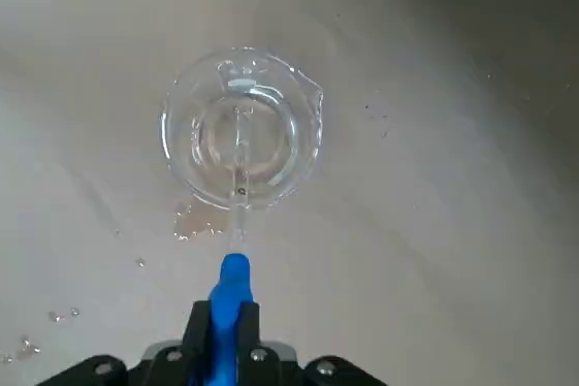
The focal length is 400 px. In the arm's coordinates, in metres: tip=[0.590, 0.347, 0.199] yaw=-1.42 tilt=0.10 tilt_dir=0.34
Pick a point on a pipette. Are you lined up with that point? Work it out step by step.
Pipette: at (229, 287)
Where the gripper would land: (245, 241)
Error right in the picture ≈ 0.001 m
Error up in the picture ≈ 0.013 m (measured in the arm's xy plane; from this camera angle, the point appears below the landing spot)
Picture right, in the arm's axes = (cos(yaw), sin(yaw)) = (cos(-1.42), sin(-1.42)) = (0.150, -0.989)
Picture up, in the arm's axes = (-sin(yaw), cos(yaw)) = (0.989, 0.150)
Move = error right * picture right + error up * picture up = 0.001 * (0.150, -0.989) + 0.013 * (0.989, 0.150) = (0.013, 0.001) m
Goal = tip + move = (0.590, 0.347) + (0.013, 0.001) = (0.603, 0.348) m
Distance to move = sqrt(0.013^2 + 0.001^2) = 0.013 m
Lined up (within 0.02 m)? 0.013 < 0.02, so yes
